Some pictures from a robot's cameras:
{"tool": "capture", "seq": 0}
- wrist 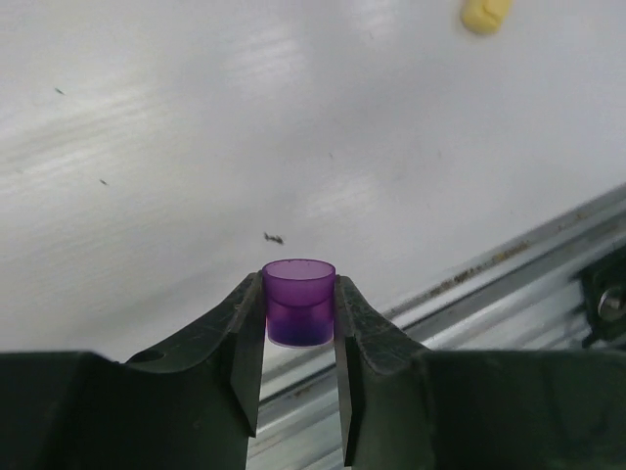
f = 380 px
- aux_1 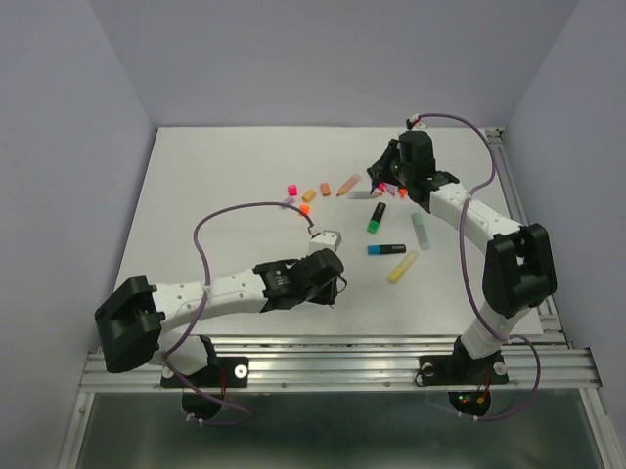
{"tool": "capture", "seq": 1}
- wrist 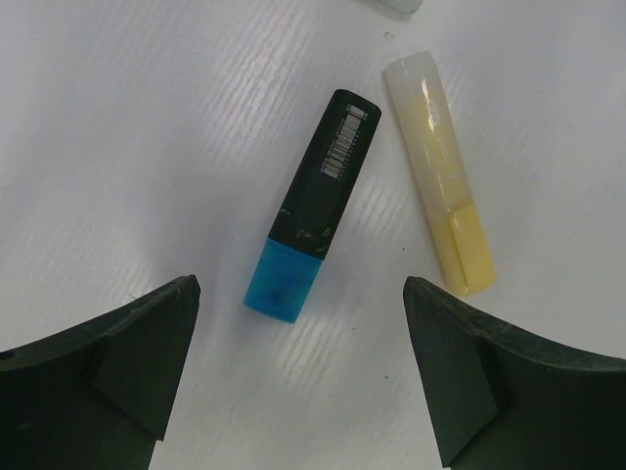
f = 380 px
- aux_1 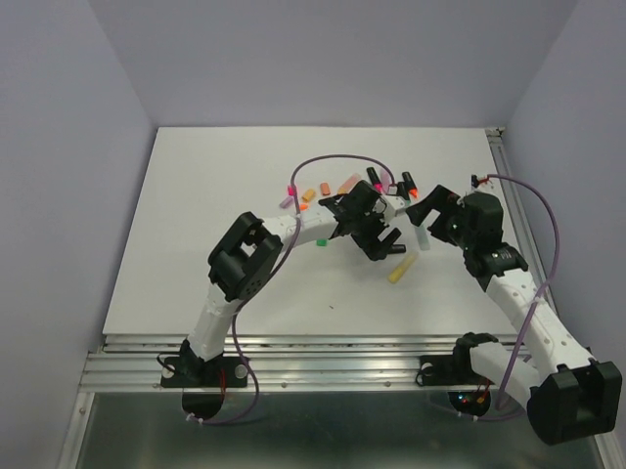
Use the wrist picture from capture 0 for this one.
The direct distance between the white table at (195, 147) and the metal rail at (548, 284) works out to 0.267m.
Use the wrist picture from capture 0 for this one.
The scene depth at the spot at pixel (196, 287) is 0.216m.
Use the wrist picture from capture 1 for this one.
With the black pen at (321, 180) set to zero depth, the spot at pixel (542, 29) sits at 0.025m.
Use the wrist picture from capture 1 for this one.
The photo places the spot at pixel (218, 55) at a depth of 0.164m.
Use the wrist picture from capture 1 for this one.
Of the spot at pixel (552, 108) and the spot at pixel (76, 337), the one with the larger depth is the spot at pixel (552, 108).
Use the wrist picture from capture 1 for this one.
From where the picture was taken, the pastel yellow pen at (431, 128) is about 0.175m away.
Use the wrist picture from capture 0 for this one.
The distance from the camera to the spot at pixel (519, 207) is 0.264m.
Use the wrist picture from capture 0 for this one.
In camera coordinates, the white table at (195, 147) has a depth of 0.199m.
